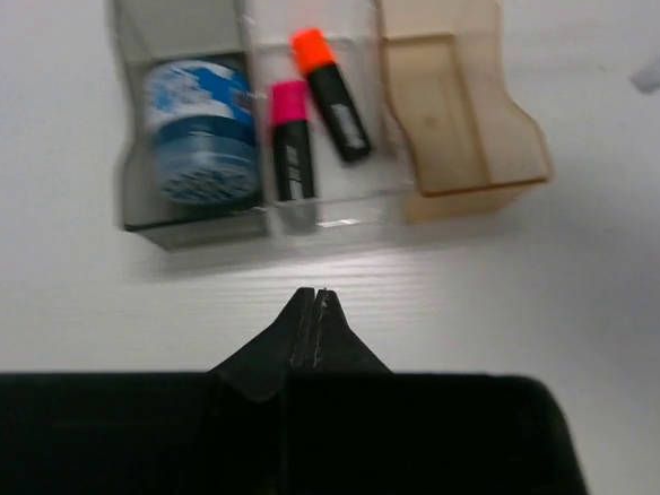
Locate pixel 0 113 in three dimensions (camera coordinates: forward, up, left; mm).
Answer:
(315, 96, 235)

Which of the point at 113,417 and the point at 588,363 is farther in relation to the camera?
the point at 588,363

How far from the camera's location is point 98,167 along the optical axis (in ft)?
1.010

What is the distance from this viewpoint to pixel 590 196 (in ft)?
1.035

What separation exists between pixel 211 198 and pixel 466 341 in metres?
0.189

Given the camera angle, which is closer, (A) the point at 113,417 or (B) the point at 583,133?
(A) the point at 113,417

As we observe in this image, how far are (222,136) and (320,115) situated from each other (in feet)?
0.300

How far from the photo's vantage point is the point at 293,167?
0.960 feet

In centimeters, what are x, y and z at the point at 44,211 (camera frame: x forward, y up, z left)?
(29.9, 2.4, 19.3)

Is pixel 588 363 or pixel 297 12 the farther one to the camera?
pixel 297 12

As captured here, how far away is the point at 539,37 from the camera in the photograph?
346 millimetres

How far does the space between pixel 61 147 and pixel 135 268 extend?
4.15 inches

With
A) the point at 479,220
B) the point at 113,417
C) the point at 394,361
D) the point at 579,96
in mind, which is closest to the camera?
the point at 113,417

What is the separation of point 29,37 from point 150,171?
18.5 centimetres

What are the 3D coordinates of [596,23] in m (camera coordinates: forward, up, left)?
(0.351, 0.180, -0.214)

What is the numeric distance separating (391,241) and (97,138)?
219mm

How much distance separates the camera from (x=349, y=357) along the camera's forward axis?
88 mm

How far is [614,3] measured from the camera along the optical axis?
35.6 cm

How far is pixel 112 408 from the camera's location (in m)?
0.033

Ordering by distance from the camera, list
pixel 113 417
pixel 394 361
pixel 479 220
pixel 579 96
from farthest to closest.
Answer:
pixel 579 96
pixel 479 220
pixel 394 361
pixel 113 417

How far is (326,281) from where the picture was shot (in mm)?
294

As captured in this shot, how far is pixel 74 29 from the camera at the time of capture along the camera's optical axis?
33.3cm

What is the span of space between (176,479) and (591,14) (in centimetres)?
44.1
